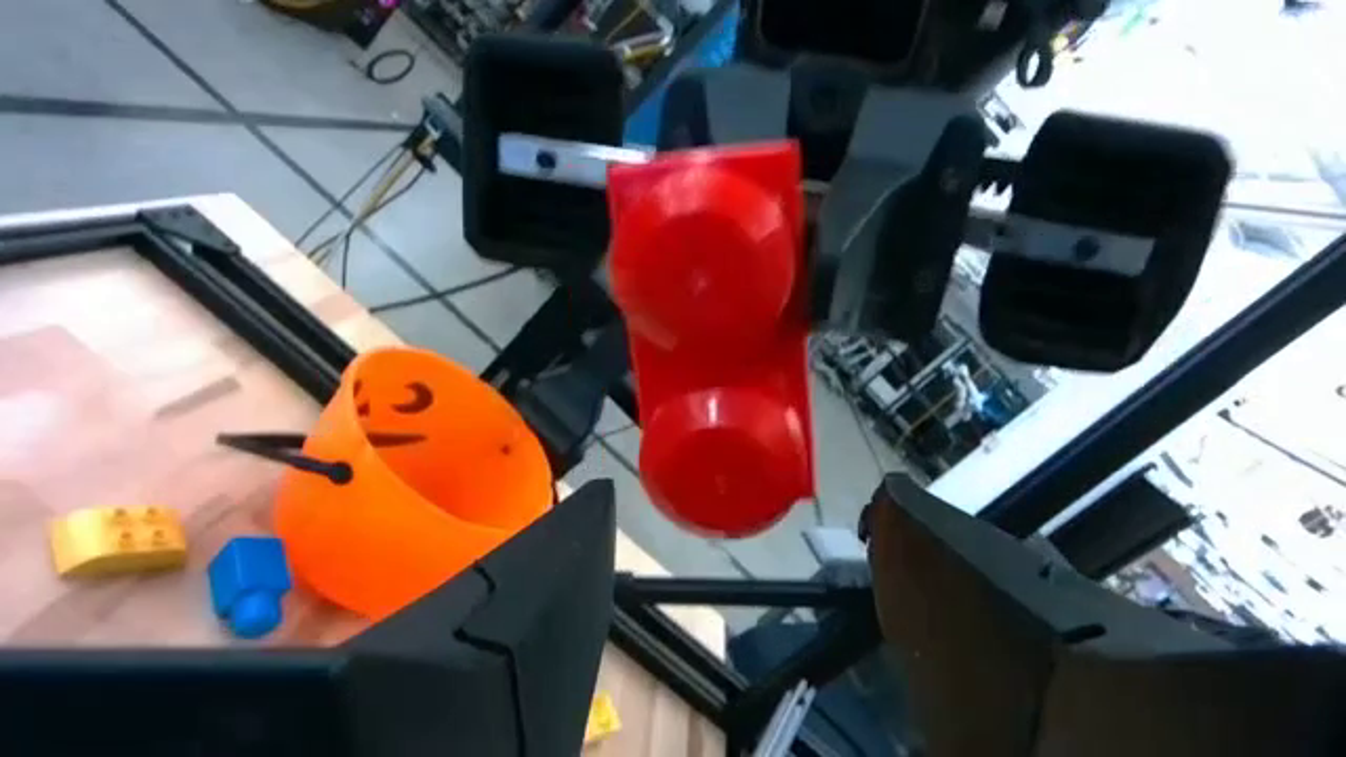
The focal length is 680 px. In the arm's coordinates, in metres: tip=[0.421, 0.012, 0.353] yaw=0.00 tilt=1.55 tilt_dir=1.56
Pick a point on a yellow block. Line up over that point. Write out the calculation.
Yellow block: at (110, 539)
Going straight down, the gripper lands at: (741, 503)
Gap right in the picture ≈ -0.132 m
Gap up in the picture ≈ 0.224 m, after correcting for the viewing angle (in raw pixels, the point is below the landing spot)
Picture right, in the arm's axes = (cos(yaw), sin(yaw)) = (cos(0.00), sin(0.00)) = (1.000, 0.000)
Picture up, in the arm's axes = (-sin(yaw), cos(yaw)) = (0.000, 1.000)
Move = gap right * picture right + gap up * picture up = -0.132 * (1.000, 0.000) + 0.224 * (0.000, 1.000) = (-0.132, 0.224) m
Target = tip + move = (0.421, 0.012) + (-0.132, 0.224) = (0.289, 0.236) m
Length of the move = sqrt((-0.132)^2 + 0.224^2) = 0.260 m
Already lined up (within 0.02 m)? 0.260 >= 0.02, so no
